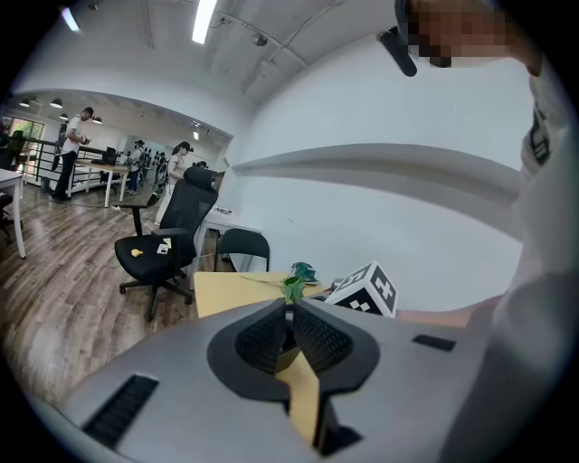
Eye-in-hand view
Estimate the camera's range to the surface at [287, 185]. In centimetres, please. 120.6 cm.
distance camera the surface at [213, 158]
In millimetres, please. 4478 mm.
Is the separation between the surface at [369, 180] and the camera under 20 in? No.
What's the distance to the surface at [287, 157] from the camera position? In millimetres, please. 1138 mm.
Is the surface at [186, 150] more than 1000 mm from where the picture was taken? Yes.
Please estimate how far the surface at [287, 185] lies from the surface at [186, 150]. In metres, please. 2.179 m.
